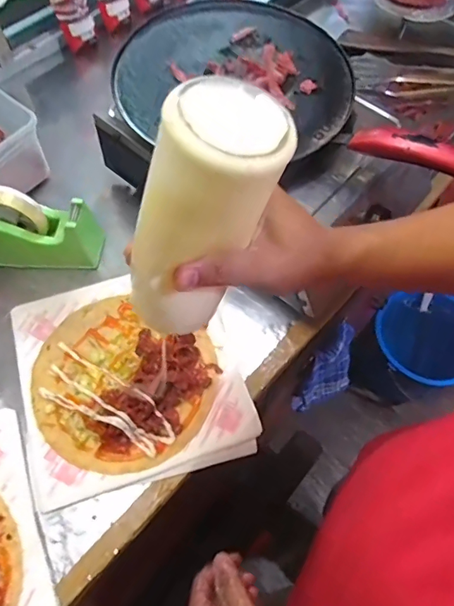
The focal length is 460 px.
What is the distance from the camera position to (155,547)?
4.042 ft

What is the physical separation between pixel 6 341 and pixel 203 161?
0.456m

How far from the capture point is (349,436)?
1.454 metres

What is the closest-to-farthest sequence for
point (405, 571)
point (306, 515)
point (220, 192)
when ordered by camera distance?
point (220, 192)
point (405, 571)
point (306, 515)

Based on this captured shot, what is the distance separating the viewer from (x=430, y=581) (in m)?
0.278

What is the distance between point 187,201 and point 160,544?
122.7cm

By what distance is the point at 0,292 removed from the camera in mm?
607

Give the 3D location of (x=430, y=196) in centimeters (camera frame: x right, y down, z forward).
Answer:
(28.7, -15.0, 65.6)

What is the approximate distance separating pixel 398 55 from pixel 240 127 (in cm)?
64.5

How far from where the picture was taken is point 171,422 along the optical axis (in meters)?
0.523

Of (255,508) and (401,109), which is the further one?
(255,508)

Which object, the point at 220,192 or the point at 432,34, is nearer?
the point at 220,192

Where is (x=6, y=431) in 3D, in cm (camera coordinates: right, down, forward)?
(-24.4, 14.2, 51.4)

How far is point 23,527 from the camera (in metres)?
0.468

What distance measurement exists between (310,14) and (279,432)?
109.4 centimetres

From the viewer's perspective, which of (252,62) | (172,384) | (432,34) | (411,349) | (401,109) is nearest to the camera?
(172,384)

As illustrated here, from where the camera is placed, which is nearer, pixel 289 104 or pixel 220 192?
pixel 220 192

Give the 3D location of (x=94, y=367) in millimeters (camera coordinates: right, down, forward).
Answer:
(-156, 75, 545)

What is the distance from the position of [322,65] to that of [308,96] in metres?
0.055

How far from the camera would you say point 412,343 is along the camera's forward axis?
1233mm

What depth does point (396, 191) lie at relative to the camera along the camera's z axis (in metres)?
0.657

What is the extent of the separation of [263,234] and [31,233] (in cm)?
37.3

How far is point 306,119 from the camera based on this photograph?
559mm
